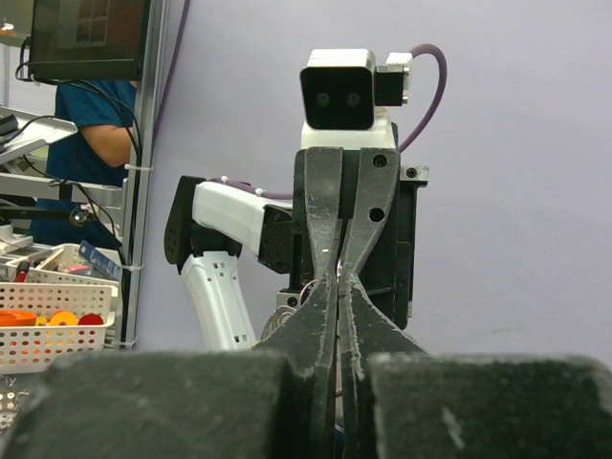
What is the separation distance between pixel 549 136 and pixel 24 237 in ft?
4.36

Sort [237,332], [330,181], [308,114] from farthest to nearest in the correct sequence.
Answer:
[237,332]
[308,114]
[330,181]

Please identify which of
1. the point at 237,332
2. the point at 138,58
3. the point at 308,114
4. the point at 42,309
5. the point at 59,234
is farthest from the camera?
the point at 59,234

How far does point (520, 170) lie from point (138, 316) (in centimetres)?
74.7

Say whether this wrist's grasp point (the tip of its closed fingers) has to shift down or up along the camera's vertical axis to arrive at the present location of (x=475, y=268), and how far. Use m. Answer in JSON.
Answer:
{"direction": "down", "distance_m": 0.057}

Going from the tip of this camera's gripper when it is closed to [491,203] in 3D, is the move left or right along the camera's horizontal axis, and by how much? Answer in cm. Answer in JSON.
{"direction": "right", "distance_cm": 33.6}

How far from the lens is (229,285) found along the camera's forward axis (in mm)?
533

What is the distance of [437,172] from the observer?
0.73 meters

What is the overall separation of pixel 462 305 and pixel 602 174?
1.191 feet

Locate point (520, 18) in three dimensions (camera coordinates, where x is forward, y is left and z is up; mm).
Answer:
(684, -374, 367)

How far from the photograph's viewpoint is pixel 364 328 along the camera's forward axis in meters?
0.09

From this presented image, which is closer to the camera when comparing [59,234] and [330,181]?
[330,181]

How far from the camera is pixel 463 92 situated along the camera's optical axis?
2.321 ft

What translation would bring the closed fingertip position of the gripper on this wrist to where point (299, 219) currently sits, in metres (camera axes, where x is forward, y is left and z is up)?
(0.090, 0.015, 0.023)

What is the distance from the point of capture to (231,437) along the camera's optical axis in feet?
0.10

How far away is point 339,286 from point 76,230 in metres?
1.26

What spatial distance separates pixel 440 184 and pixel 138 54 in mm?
536

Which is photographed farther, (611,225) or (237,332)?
(611,225)

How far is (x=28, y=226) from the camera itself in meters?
1.22

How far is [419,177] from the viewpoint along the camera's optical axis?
23.4 cm

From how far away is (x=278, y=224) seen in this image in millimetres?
366

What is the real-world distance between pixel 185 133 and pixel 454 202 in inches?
19.29

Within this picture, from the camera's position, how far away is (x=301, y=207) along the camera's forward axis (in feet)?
0.78

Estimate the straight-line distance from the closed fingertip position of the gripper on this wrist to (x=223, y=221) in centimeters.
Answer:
35.0

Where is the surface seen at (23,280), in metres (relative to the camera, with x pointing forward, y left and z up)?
(0.895, 0.575, -0.105)

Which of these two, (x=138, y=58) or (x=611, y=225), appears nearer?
(x=138, y=58)

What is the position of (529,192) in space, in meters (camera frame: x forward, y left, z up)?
(0.737, -0.419, 0.069)
